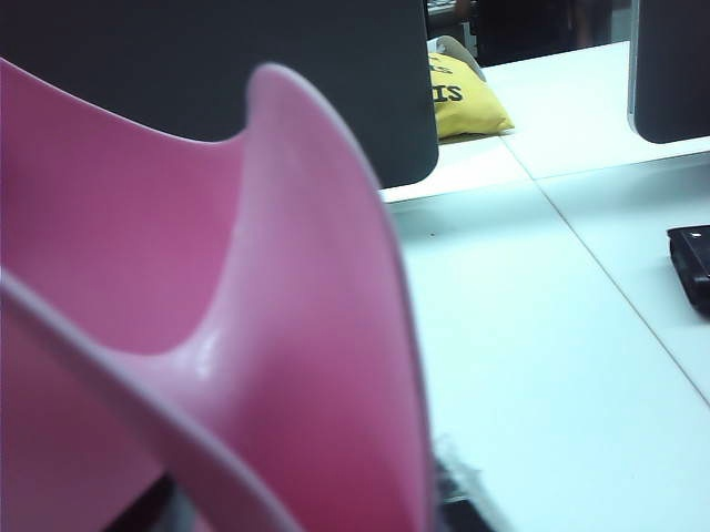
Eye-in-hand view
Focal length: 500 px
What's farther from the viewpoint: the spot at pixel <515, 52> or the spot at pixel <672, 126>?
a. the spot at pixel <515, 52>
b. the spot at pixel <672, 126>
a
Which one's nearer, the spot at pixel <498, 91> or the spot at pixel <582, 184>?
a. the spot at pixel <498, 91>
b. the spot at pixel <582, 184>
b
Distance, the spot at pixel <690, 22> to the spot at pixel <498, 91>?
a. 95.2 centimeters
b. 50.8 centimeters
b
